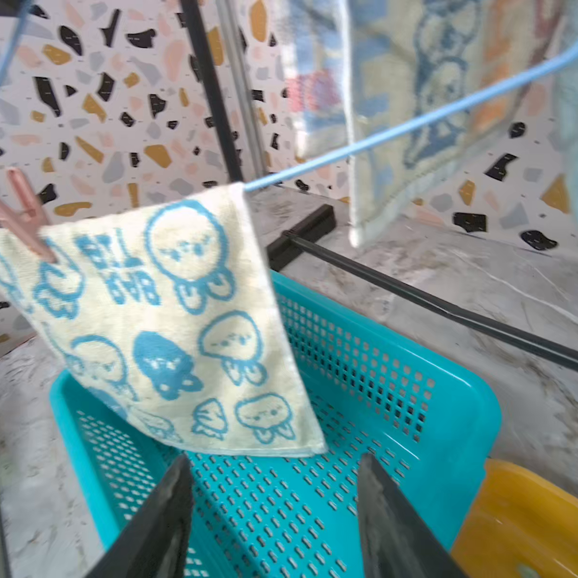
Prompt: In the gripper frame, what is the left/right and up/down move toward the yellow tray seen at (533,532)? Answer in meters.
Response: The sideways and vertical offset from the gripper's axis to the yellow tray seen at (533,532) is 0.195 meters to the right and 0.177 meters down.

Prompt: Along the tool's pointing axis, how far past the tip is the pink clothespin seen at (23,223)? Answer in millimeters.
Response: About 141 millimeters, forward only.

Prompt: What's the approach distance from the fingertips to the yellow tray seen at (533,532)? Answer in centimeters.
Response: Around 8.1 centimeters forward.

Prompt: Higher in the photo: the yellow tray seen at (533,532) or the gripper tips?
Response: In the photo, the gripper tips appear higher than the yellow tray seen at (533,532).

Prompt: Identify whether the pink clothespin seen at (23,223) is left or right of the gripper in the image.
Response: left

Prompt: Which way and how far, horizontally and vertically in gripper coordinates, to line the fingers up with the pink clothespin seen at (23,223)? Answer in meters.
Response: Go 0.165 meters to the left and 0.029 meters up.

